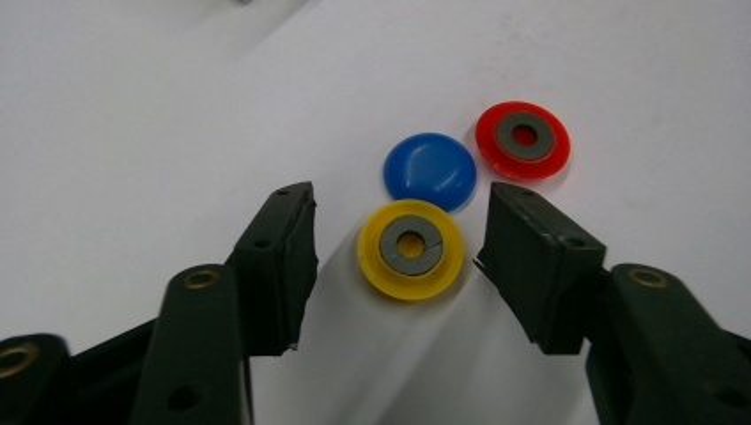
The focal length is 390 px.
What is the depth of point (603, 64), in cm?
13.8
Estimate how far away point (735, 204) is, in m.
0.114
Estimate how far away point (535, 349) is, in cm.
10.1
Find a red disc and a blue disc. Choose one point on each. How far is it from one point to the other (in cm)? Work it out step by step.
Red disc: pixel (498, 133), depth ~ 11.8 cm
Blue disc: pixel (429, 167), depth ~ 11.9 cm
Difference in the image plane ~ 2.3 cm
Depth difference = 11.9 - 11.8 = 0.1 cm
Straight-line distance = sqrt(difference in the image plane**2 + depth difference**2) = sqrt(2.3**2 + 0.1**2) = 2.3 cm
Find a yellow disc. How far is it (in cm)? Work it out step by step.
Position in the image: (413, 287)
Opposite edges: (358, 250), (463, 250)
Apparent span = 463 - 358 = 105 px
True span ~ 2.9 cm
Distance = focal length * true span / apparent span = 390 * 2.9 / 105 = 10.8 cm
